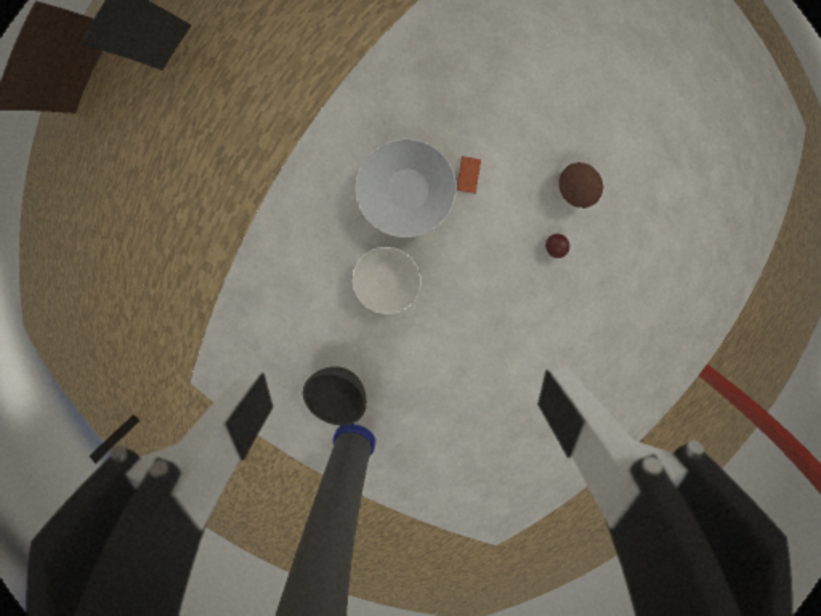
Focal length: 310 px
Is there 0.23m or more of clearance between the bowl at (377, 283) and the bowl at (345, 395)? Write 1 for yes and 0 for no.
0
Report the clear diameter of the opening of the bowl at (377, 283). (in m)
about 0.10m
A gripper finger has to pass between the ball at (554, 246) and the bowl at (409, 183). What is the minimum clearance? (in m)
about 0.16m
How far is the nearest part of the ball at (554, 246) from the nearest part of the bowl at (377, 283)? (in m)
about 0.20m
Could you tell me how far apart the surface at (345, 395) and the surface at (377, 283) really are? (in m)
about 0.23m
